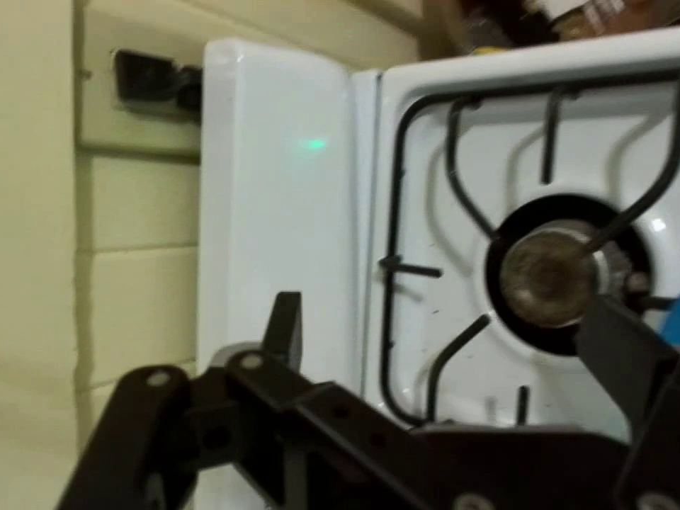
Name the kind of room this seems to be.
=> A kitchen
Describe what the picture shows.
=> A dark robotic gripper is held over a white gas stove with a black metal grate, beside a cream-coloured wall.
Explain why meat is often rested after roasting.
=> Resting helps the meat keep more of its juices when it is cut.
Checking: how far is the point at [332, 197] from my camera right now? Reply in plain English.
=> The point at [332, 197] is at a depth of 0.371 meters.
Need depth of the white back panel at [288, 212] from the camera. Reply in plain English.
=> As far as I can tell, the white back panel at [288, 212] is 0.348 meters from the camera.
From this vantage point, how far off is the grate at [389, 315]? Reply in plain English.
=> The distance between the lens and the grate at [389, 315] is 0.392 meters.
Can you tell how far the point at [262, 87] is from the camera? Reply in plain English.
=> The camera is separated from the point at [262, 87] by 0.328 meters.
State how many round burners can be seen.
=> One burner
